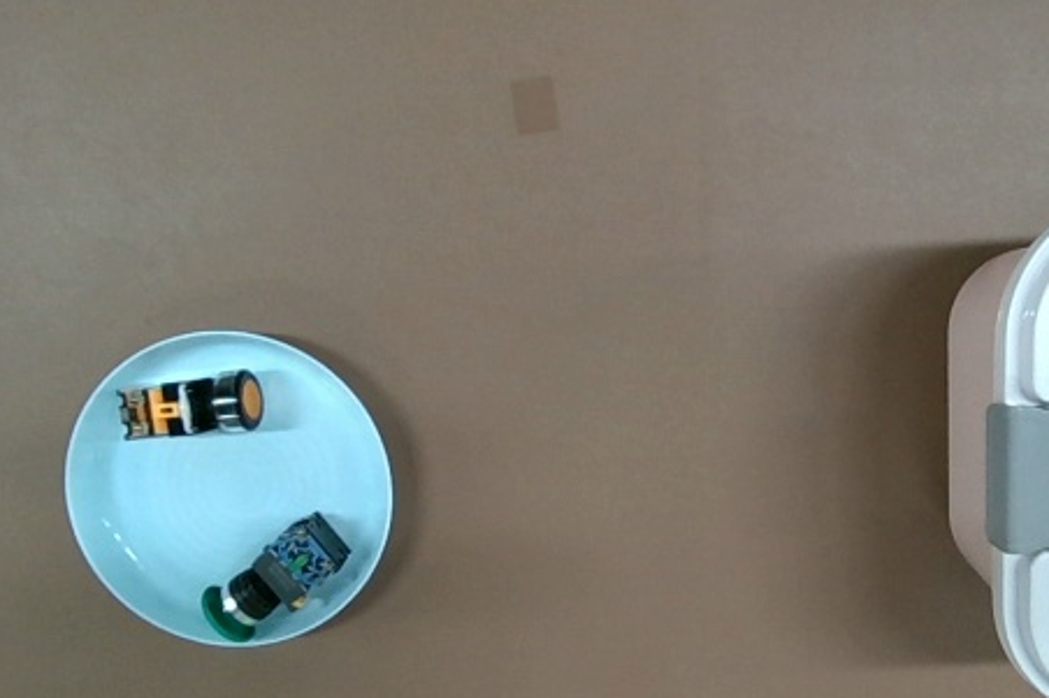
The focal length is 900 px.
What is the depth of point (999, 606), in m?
0.399
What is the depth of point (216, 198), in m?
0.506
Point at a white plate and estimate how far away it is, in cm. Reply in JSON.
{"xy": [170, 513], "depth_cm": 52.5}
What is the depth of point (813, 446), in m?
0.533
